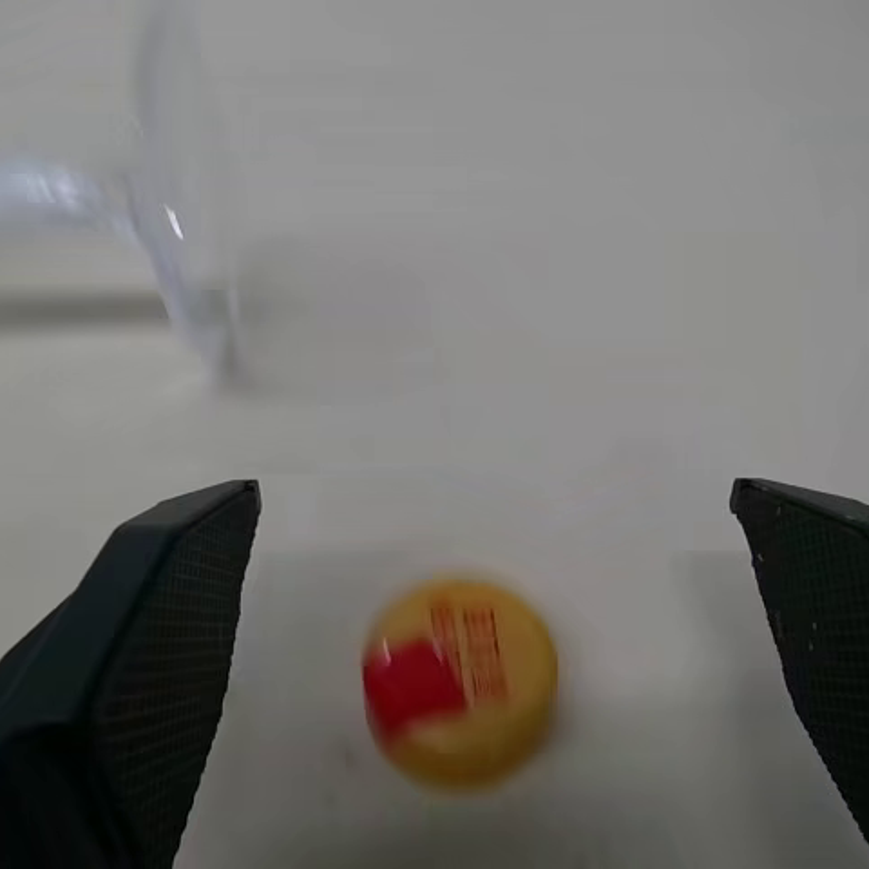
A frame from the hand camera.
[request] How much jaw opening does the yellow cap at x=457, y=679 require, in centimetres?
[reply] 2.9 cm
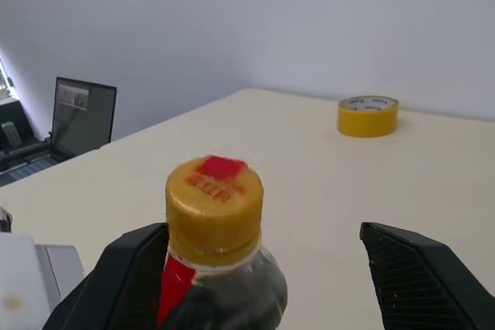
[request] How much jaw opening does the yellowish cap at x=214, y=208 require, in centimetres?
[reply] 2.5 cm
